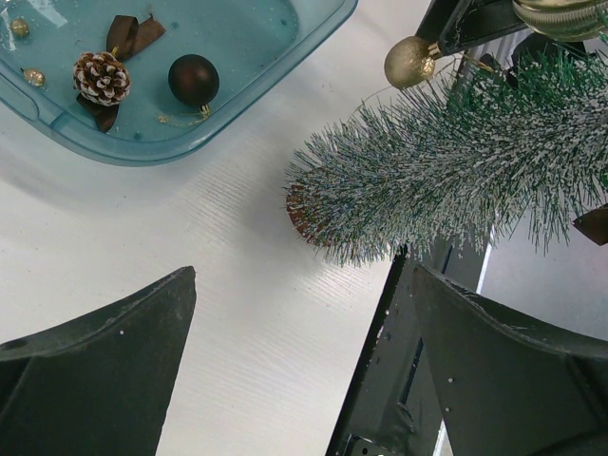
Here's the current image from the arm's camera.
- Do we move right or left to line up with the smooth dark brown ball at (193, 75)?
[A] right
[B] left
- B
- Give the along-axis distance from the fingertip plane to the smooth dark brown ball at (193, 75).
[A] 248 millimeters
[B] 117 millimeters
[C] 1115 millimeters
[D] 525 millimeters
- A
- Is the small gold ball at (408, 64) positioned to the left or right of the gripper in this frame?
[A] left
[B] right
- B
